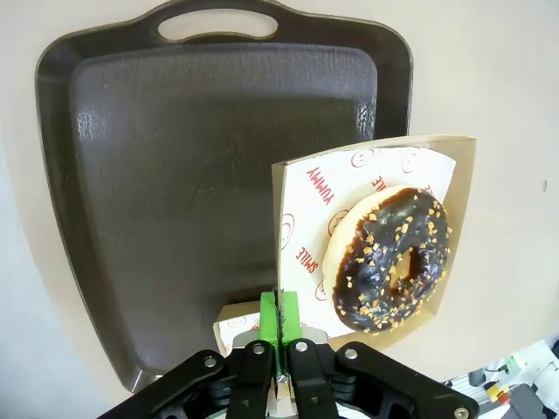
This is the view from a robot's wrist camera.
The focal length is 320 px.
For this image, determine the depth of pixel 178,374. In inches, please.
3
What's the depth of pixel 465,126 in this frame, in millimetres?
255
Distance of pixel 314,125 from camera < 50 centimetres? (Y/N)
Y
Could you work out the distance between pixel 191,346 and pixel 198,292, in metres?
0.08
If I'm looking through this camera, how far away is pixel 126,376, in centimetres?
31
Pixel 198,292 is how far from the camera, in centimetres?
29
